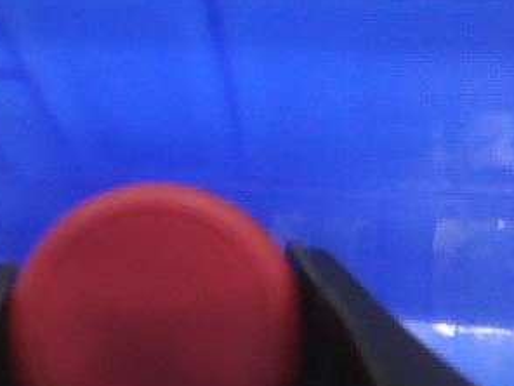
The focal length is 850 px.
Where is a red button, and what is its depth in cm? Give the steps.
Pixel: (158, 332)
Edge pixels: (11, 341), (301, 341)
Span in pixels = 301 − 11 = 290 px
Actual span ≈ 3.3 cm
Distance = focal length × actual span / span in pixels = 850 × 3.3 / 290 = 9.7 cm
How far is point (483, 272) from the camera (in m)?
0.27
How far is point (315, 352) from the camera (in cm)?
9.8
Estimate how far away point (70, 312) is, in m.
0.10
